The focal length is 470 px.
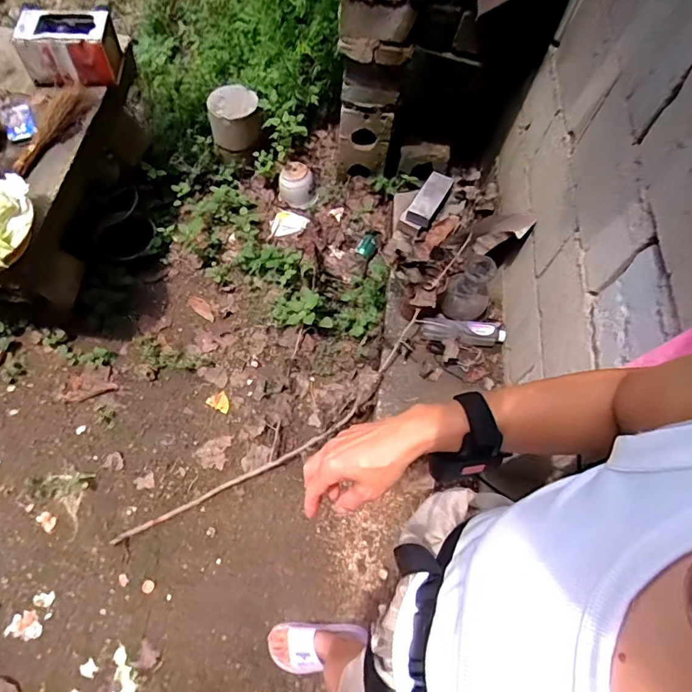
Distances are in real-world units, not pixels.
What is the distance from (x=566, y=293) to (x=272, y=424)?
95.9 centimetres

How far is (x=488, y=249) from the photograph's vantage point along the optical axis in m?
1.494

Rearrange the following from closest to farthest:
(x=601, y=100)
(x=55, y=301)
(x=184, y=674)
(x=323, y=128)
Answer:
1. (x=601, y=100)
2. (x=184, y=674)
3. (x=55, y=301)
4. (x=323, y=128)

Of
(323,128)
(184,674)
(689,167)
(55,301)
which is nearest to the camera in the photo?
(689,167)

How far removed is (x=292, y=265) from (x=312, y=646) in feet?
4.042

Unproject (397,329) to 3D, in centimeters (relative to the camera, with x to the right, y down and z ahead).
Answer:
(15.4, -5.1, 152.1)

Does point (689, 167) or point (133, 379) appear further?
point (133, 379)

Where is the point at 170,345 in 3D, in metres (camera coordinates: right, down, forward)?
(-0.653, -0.001, 1.688)

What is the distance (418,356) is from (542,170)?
1.967 ft

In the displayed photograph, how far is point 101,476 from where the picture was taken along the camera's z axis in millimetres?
1455

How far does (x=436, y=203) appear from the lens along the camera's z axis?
1.820 m

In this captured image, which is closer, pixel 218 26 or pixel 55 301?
pixel 55 301

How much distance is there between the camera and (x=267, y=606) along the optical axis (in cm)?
135.2

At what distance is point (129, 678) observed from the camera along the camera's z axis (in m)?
1.231

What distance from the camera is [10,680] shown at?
1198 mm

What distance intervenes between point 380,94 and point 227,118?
600mm

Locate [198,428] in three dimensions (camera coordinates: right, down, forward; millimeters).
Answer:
(-506, 283, 1563)

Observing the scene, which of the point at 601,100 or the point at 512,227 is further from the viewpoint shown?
the point at 512,227

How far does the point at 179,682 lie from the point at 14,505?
2.408 ft

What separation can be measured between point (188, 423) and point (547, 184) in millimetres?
1300

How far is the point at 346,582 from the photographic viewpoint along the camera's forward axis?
1.397 meters

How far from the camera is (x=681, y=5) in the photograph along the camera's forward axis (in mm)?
770

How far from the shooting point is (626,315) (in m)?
0.855
